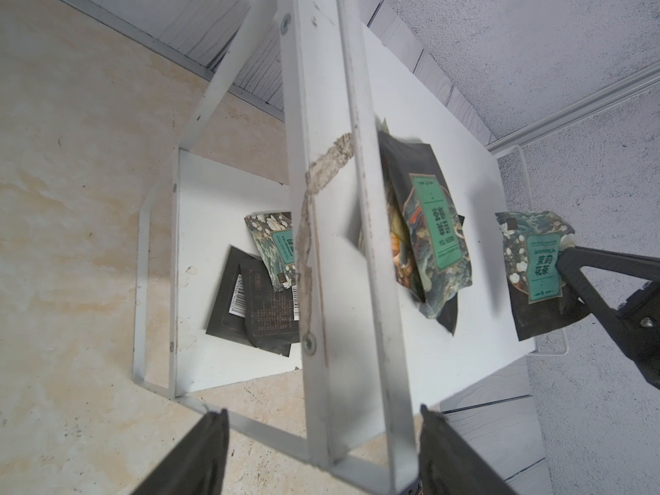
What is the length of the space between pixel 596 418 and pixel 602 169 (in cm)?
49.8

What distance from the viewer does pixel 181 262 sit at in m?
0.22

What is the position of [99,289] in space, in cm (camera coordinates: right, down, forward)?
(-26.7, 4.6, 30.2)

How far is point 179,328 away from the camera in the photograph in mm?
212

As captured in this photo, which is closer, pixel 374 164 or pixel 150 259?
pixel 374 164

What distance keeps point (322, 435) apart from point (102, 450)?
335mm

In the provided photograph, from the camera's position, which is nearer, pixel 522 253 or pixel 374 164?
pixel 374 164

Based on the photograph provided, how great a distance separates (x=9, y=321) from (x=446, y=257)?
391 millimetres

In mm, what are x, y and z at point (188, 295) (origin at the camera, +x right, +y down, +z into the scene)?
(-118, 38, 222)

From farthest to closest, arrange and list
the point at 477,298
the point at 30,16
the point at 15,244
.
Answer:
the point at 30,16 > the point at 15,244 > the point at 477,298

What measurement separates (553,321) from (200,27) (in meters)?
0.53

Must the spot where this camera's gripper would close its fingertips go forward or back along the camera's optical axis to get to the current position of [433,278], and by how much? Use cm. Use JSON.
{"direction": "forward", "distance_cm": 4.6}

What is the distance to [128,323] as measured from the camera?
1.030 ft

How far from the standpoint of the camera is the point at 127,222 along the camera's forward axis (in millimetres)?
339

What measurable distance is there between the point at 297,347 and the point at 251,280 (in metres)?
0.08

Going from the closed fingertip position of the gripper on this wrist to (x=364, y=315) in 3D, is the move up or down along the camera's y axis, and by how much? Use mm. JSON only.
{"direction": "up", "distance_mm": 30}

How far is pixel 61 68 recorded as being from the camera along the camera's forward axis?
328mm

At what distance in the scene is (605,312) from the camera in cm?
20.1

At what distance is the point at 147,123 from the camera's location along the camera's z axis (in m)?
0.39

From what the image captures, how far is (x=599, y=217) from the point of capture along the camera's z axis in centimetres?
64.1

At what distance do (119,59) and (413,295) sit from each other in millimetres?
487

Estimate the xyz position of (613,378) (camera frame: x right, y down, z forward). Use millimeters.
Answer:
(575, 249, 587)

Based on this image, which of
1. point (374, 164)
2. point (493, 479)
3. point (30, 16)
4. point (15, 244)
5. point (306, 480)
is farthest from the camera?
point (306, 480)

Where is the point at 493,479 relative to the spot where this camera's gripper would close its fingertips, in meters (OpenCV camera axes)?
(0.043, -0.006, -0.029)

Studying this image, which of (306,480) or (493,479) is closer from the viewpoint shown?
(493,479)

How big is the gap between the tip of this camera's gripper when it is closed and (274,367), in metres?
0.19

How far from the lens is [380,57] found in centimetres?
17.1
